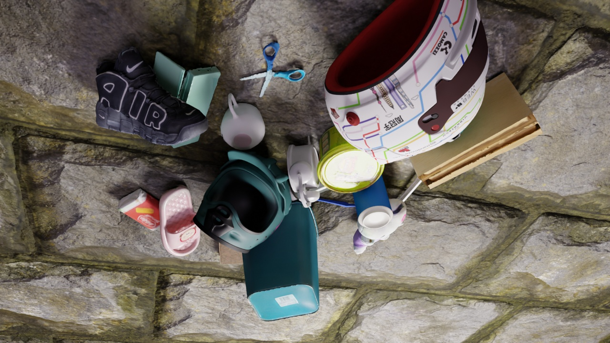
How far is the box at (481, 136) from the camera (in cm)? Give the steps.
Edges: (414, 168), (524, 101)
True size ≈ 27.2 cm
Size in pixels = √((524 − 414)² + (168 − 101)²) = 129 px
Focal length ≈ 440 px
Distance = focal length × true size ÷ size in pixels = 440 × 27.2 ÷ 129 = 92.8 cm
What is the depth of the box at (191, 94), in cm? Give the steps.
Edges: (174, 62), (174, 148)
True size ≈ 16.9 cm
Size in pixels = 148 − 62 = 86 px
Distance = focal length × true size ÷ size in pixels = 440 × 16.9 ÷ 86 = 86.5 cm
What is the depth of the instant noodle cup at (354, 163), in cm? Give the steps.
Edges: (319, 139), (374, 182)
True size ≈ 15.3 cm
Size in pixels = √((374 − 319)² + (182 − 139)²) = 70 px
Distance = focal length × true size ÷ size in pixels = 440 × 15.3 ÷ 70 = 96.2 cm
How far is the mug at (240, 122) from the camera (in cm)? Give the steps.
Edges: (232, 93), (232, 147)
True size ≈ 10.8 cm
Size in pixels = 147 − 93 = 54 px
Distance = focal length × true size ÷ size in pixels = 440 × 10.8 ÷ 54 = 88.0 cm
